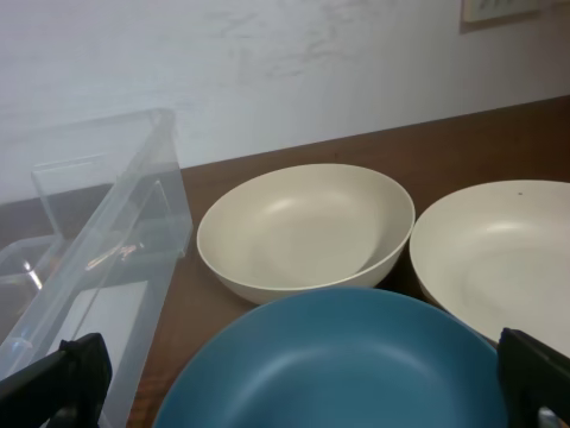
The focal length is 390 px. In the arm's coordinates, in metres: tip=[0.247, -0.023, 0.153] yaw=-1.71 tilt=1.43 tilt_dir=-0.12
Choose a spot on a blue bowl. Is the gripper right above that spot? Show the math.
Blue bowl: pixel (342, 357)
Going straight down, the gripper lands: below the picture
Offset right in the picture ≈ 0.011 m
Offset up in the picture ≈ 0.114 m
Picture right, in the arm's axes = (cos(yaw), sin(yaw)) = (cos(-1.71), sin(-1.71)) = (-0.139, -0.990)
Picture up, in the arm's axes = (-sin(yaw), cos(yaw)) = (0.990, -0.139)
Move = offset right × picture right + offset up × picture up = 0.011 × (-0.139, -0.990) + 0.114 × (0.990, -0.139) = (0.111, -0.027) m
Goal = tip + move = (0.247, -0.023) + (0.111, -0.027) = (0.358, -0.050) m
Length of the move = √(0.111² + (-0.027)²) = 0.114 m
Lined up (within 0.02 m)? 0.114 ≥ 0.02, so no
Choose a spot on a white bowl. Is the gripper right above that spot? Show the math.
White bowl: pixel (305, 231)
Going straight down, the gripper lands: below the picture
Offset right in the picture ≈ -0.013 m
Offset up in the picture ≈ 0.284 m
Picture right, in the arm's axes = (cos(yaw), sin(yaw)) = (cos(-1.71), sin(-1.71)) = (-0.139, -0.990)
Picture up, in the arm's axes = (-sin(yaw), cos(yaw)) = (0.990, -0.139)
Move = offset right × picture right + offset up × picture up = -0.013 × (-0.139, -0.990) + 0.284 × (0.990, -0.139) = (0.283, -0.027) m
Goal = tip + move = (0.247, -0.023) + (0.283, -0.027) = (0.530, -0.050) m
Length of the move = √(0.283² + (-0.027)²) = 0.284 m
Lined up (within 0.02 m)? 0.284 ≥ 0.02, so no
